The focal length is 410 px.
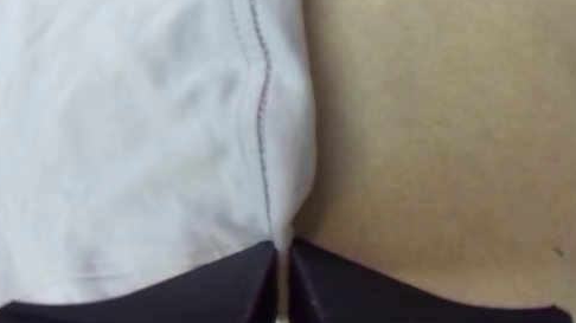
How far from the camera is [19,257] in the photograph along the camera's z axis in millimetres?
146

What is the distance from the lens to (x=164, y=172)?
12.4 cm

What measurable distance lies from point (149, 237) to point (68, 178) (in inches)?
1.64

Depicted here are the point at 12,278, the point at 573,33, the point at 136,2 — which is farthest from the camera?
the point at 12,278

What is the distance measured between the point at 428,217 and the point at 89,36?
129 mm

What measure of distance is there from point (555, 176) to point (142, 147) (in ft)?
0.41

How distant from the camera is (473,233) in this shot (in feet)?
0.34

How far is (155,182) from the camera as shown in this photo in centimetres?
12.5

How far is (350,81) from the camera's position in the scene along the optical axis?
11.0cm

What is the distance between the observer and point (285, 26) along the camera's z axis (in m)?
0.11

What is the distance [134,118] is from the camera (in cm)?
12.7

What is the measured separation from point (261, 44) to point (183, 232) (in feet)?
0.20

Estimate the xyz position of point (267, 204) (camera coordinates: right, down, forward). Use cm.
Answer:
(-0.6, 1.2, 10.9)

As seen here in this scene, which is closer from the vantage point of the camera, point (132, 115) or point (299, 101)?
point (299, 101)

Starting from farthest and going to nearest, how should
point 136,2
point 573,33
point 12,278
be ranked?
point 12,278, point 136,2, point 573,33

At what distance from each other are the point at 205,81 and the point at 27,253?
110 millimetres

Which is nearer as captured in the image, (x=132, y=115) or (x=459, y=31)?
(x=459, y=31)

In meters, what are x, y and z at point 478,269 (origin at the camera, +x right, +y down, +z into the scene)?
(0.053, 0.030, 0.102)

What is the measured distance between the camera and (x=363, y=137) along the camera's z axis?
0.359ft

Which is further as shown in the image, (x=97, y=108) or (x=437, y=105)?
(x=97, y=108)

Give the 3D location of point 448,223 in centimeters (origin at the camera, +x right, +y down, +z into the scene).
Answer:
(4.4, 1.7, 10.4)

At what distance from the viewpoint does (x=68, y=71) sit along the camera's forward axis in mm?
135

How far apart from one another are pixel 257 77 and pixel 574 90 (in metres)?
0.09
